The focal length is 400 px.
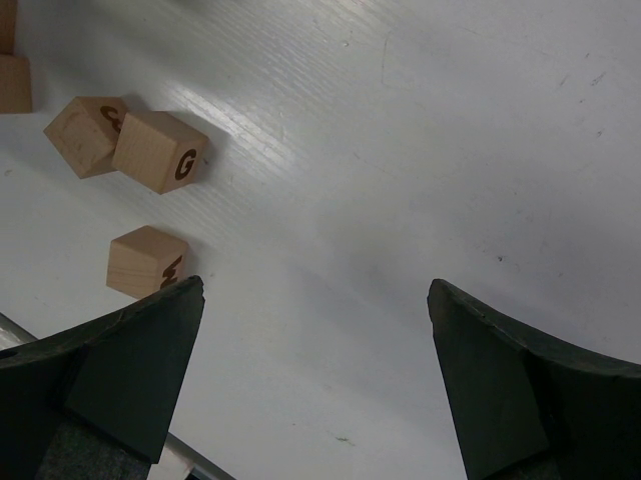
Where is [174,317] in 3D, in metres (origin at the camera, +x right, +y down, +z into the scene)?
(-0.048, 0.025, 0.123)

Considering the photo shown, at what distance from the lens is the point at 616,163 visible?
0.174 m

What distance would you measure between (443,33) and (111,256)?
0.655 ft

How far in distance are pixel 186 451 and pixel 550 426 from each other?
29.5cm

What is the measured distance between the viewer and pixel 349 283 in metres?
0.220

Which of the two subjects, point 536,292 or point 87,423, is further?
point 536,292

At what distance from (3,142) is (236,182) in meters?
0.153

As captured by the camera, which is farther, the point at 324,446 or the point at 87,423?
the point at 324,446

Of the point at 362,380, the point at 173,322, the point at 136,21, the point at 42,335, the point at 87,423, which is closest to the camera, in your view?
the point at 87,423

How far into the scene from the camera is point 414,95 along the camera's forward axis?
0.183 m

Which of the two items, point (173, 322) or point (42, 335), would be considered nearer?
point (173, 322)

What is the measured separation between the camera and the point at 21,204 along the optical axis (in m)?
0.250

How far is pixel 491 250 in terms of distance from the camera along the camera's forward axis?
0.198 meters

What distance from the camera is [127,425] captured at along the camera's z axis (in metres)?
0.096

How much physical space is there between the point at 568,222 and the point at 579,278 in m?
0.030

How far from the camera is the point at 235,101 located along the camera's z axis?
0.659 feet

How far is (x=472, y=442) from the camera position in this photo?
103mm

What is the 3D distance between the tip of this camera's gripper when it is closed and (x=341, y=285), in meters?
0.074

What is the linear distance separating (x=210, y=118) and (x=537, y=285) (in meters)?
0.189

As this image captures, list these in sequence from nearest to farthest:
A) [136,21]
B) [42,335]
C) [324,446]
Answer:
[136,21] < [324,446] < [42,335]

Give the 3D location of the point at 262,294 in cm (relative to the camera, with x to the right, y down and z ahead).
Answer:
(-3.9, 3.4, 23.4)

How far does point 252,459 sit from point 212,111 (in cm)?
23.7

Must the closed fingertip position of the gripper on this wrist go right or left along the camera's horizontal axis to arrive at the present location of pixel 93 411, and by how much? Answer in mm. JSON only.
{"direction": "left", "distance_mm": 44}

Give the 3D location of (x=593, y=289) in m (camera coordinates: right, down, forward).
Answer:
(0.131, 0.026, 0.193)

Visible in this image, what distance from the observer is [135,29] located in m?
0.200

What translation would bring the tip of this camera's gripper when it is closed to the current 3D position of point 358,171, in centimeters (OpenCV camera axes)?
(2.0, -5.2, 5.0)

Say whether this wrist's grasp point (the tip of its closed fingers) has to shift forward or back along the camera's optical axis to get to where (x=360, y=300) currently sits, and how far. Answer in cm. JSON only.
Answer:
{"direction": "forward", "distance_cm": 7.3}
